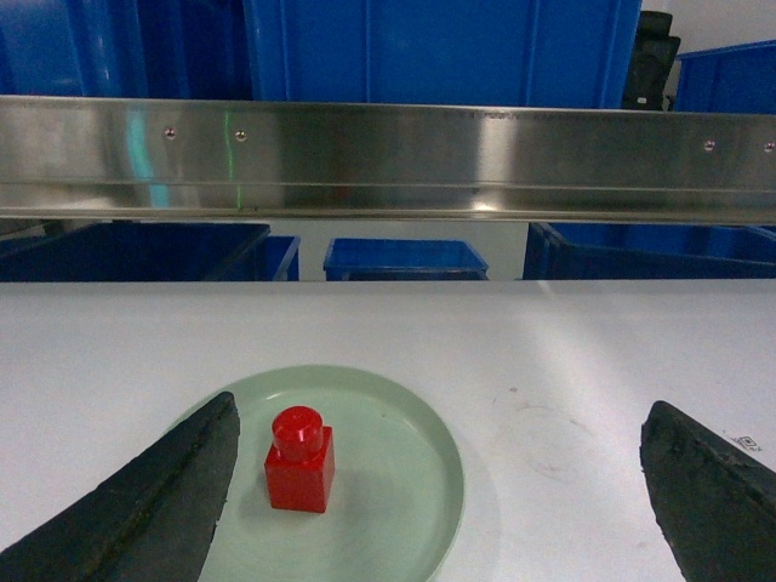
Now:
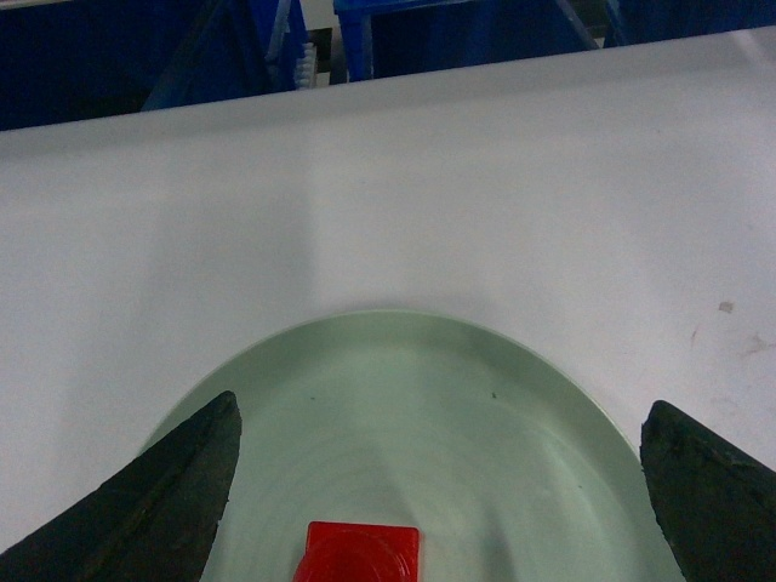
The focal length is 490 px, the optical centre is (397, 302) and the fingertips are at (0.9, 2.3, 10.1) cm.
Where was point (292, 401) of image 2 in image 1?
[270, 410]
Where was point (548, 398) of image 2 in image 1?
[414, 415]
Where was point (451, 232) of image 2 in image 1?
[372, 346]
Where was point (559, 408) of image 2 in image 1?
[419, 420]
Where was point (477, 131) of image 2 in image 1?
[395, 307]
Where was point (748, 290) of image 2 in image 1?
[525, 384]
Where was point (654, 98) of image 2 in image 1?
[492, 302]
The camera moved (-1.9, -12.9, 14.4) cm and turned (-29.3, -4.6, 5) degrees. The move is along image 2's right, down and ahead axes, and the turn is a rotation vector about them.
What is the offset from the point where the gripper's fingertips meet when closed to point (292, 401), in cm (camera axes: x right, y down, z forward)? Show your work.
Same point in image 1: (270, 410)
Lens distortion: small
With the camera's turn undone = (270, 410) rotated by (29.3, 4.6, -5) degrees = (309, 163)
Parallax in y = 163 - 401 = -238 px
Pixels from centre = 163 - 302 = -139 px
Depth = (focal length * move down - pixels from centre * move ahead) / parallax = (490 * (-12.9) - (-139) * 14.4) / (-238) = (-6321 - (-2001.6)) / (-238) = -4319.4 / (-238) = 18.1 cm
Right of the camera = (x - centre x) * depth / focal length = (292 - 397) * 18.1 / 490 = -3.9 cm
Down from the camera = (y - centre y) * depth / focal length = (401 - 302) * 18.1 / 490 = 3.7 cm
Offset = (right, down, depth) - fingertips = (-3.9, 3.7, 18.1) - (0.9, 2.3, 10.1) = (-4.8, 1.4, 8.0) cm
Would the fingertips close on that exact spot? no
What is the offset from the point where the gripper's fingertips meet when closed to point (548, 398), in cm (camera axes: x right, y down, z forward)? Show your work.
Same point in image 1: (414, 415)
Lens distortion: small
With the camera's turn undone = (414, 415) rotated by (29.3, 4.6, -5) degrees = (454, 155)
Parallax in y = 155 - 398 = -243 px
Pixels from centre = 155 - 302 = -147 px
Depth = (focal length * move down - pixels from centre * move ahead) / parallax = (490 * (-12.9) - (-147) * 14.4) / (-243) = (-6321 - (-2116.8)) / (-243) = -4204.2 / (-243) = 17.3 cm
Right of the camera = (x - centre x) * depth / focal length = (548 - 397) * 17.3 / 490 = 5.3 cm
Down from the camera = (y - centre y) * depth / focal length = (398 - 302) * 17.3 / 490 = 3.4 cm
Offset = (right, down, depth) - fingertips = (5.3, 3.4, 17.3) - (0.9, 2.3, 10.1) = (4.4, 1.1, 7.2) cm
Would the fingertips close on that exact spot? no
